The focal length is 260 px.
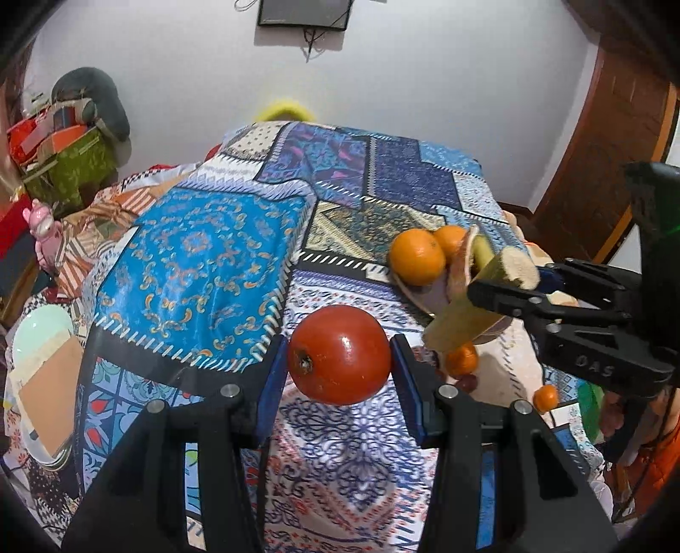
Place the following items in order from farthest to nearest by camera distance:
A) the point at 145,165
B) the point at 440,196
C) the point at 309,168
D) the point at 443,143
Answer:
the point at 443,143 > the point at 145,165 > the point at 440,196 > the point at 309,168

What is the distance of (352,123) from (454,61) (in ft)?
2.318

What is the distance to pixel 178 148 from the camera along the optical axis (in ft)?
3.544

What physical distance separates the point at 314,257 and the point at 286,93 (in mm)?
1136

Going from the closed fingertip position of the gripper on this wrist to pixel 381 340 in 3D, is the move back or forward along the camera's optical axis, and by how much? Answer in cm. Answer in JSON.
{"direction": "back", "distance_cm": 2.1}

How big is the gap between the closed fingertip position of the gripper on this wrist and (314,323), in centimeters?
2.8

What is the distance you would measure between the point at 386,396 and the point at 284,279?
15.6 cm

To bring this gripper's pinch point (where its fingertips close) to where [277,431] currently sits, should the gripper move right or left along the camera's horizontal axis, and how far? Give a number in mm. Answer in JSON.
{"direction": "left", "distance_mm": 46}

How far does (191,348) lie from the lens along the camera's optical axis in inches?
8.45

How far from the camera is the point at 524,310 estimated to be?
11.4 centimetres

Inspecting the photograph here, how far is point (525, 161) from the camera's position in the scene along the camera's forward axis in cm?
150.8

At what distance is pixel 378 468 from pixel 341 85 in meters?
1.393

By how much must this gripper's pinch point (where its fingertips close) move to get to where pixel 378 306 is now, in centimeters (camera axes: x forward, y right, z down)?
(15.4, 4.1, 0.1)

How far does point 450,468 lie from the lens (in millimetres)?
47

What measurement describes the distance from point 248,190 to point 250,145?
0.518 feet

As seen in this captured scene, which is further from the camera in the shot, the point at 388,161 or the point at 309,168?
the point at 388,161

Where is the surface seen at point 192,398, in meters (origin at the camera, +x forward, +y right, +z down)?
(0.188, -0.133, 0.112)

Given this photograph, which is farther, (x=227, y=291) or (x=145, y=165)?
(x=145, y=165)

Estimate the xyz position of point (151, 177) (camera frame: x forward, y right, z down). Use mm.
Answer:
(593, -566, -288)

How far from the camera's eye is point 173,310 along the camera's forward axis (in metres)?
0.217

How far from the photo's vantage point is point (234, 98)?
0.985 metres

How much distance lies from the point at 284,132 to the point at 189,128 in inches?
37.94

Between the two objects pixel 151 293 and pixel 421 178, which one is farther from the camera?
pixel 421 178

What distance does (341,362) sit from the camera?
97mm

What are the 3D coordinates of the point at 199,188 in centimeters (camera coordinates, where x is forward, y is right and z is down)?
(35.0, -22.1, -13.4)

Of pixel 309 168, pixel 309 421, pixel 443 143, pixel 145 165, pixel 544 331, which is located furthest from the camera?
pixel 443 143

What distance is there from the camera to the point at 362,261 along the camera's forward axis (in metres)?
0.327
